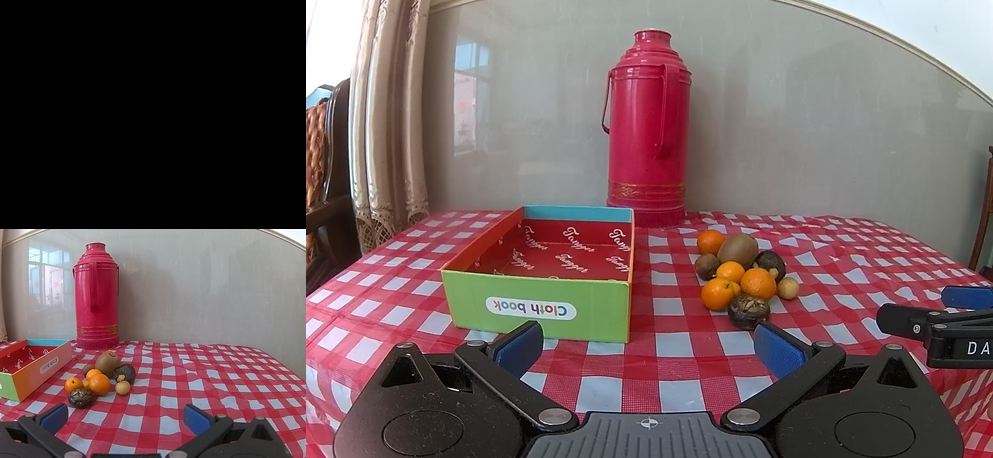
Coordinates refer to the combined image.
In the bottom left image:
Width-wise, the small tan longan at (122,387) comes in at 3 centimeters.
Of the kiwi at (107,363) and the small tan longan at (122,387), the one farther from the camera is the kiwi.
The depth of the red-and-white checked tablecloth at (214,382) is 34 centimeters.
